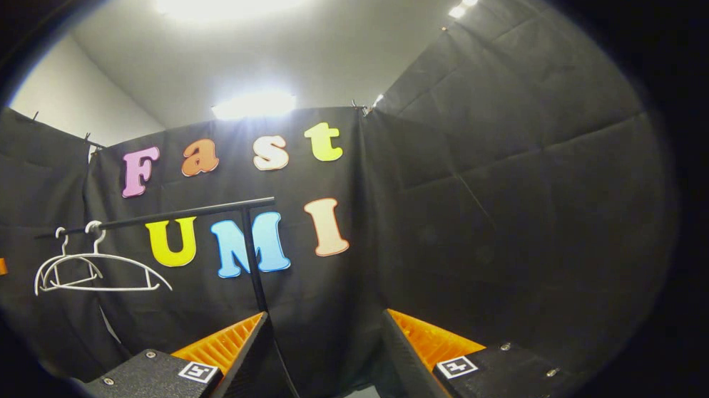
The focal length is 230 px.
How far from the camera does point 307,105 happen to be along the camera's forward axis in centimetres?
351.7

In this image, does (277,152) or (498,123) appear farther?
(277,152)

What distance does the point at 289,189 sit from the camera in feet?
3.704

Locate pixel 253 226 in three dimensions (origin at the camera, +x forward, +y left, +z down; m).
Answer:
(1.012, 0.484, 0.150)

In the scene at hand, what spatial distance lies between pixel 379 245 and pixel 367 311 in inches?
16.21

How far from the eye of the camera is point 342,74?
110.41 inches

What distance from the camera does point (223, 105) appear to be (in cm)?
290.0

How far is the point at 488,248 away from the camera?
0.532 metres

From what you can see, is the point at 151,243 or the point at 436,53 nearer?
the point at 436,53

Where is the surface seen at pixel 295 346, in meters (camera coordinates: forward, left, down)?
(0.871, 0.264, 0.824)

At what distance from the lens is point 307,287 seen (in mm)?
988

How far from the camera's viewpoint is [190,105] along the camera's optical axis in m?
2.530

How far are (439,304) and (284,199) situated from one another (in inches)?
34.88

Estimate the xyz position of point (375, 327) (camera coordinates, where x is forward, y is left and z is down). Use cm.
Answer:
(105.2, -13.9, 78.8)

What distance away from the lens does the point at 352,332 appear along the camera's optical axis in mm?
1008

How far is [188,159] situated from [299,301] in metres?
1.098

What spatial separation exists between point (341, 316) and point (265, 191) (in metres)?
0.830

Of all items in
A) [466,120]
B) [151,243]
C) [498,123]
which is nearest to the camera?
[498,123]

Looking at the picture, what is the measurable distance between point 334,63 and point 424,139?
2520 millimetres

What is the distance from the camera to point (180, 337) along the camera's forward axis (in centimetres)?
65.8

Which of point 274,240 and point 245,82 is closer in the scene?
point 274,240

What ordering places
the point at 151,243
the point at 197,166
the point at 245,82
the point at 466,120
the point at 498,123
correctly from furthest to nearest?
the point at 245,82 > the point at 197,166 > the point at 151,243 > the point at 466,120 > the point at 498,123

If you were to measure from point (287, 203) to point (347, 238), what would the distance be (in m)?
0.358
